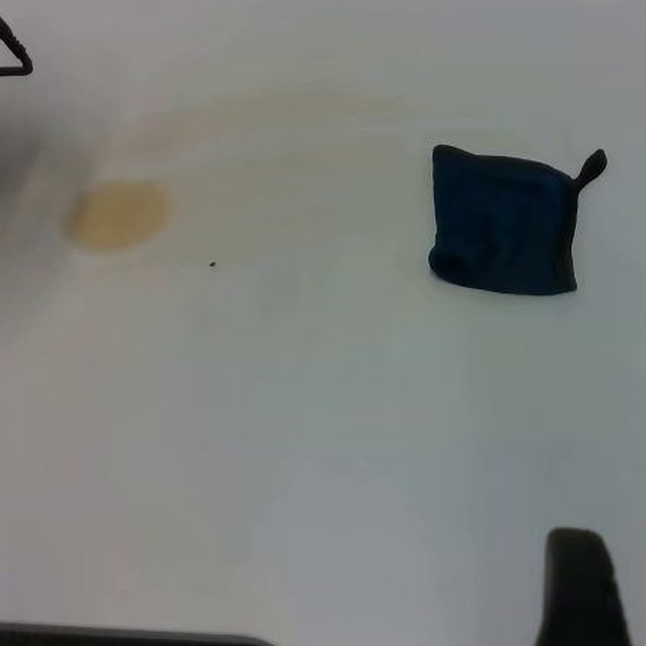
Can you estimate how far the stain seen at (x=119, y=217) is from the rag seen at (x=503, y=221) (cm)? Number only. 26.9
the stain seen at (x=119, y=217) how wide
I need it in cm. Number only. 6.9
